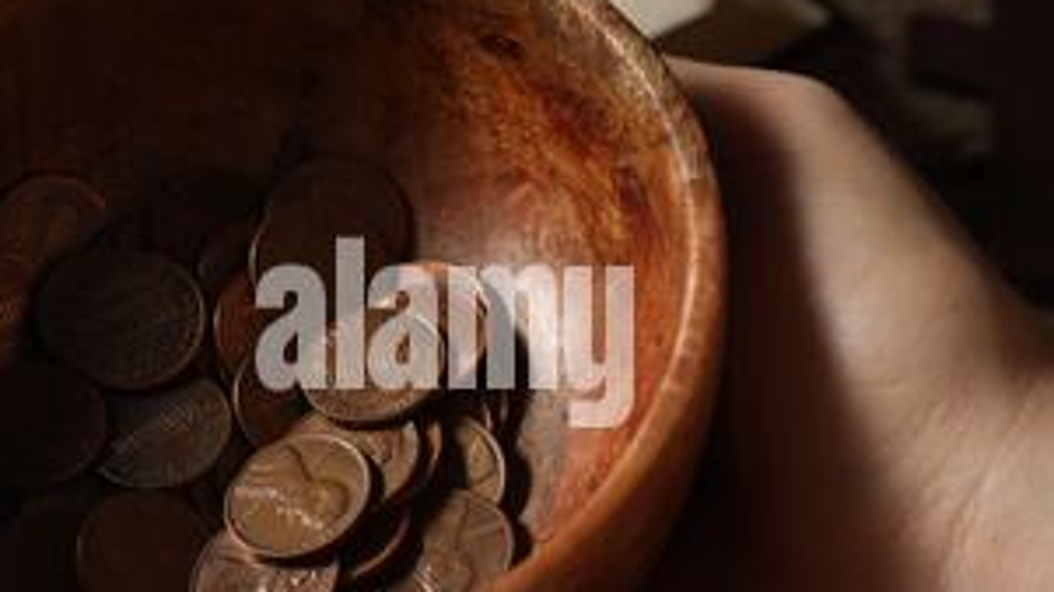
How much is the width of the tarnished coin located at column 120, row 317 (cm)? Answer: 2.0 centimetres
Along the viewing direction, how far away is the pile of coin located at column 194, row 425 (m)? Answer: 0.343 metres
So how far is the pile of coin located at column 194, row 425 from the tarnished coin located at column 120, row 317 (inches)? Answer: 0.6 inches
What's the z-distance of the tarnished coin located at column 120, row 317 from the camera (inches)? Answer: 13.6 inches
